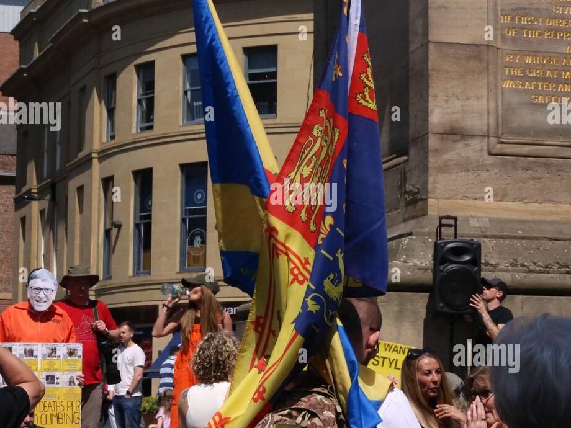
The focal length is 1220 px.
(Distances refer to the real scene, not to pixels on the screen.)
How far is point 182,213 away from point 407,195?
28147 millimetres

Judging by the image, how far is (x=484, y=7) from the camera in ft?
37.0

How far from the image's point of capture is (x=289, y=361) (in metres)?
5.12

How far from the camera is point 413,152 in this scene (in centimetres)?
1122

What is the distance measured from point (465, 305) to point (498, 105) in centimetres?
218

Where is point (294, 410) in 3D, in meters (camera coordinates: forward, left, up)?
(4.79, -0.04, -0.77)

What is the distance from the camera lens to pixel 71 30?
4496 centimetres

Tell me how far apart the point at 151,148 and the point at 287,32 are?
238 inches

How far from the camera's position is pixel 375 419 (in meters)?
4.92

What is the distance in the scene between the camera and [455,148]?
36.0 feet

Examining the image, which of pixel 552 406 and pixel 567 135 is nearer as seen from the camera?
pixel 552 406

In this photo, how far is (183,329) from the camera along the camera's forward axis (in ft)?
34.9

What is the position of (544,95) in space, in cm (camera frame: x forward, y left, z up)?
(1127, -240, 110)

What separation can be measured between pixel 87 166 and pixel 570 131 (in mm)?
33824

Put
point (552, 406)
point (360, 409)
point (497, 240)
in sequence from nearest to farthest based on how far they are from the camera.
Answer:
point (552, 406), point (360, 409), point (497, 240)

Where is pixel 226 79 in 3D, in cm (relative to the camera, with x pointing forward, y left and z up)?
(625, 30, 69)

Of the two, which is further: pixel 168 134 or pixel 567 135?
pixel 168 134

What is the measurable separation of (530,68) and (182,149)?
2846 cm

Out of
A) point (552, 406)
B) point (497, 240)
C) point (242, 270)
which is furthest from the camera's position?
point (497, 240)

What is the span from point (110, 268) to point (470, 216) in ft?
105

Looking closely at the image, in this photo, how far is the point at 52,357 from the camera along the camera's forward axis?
10.00m

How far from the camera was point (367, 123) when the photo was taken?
19.9 feet

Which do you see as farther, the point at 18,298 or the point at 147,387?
the point at 18,298
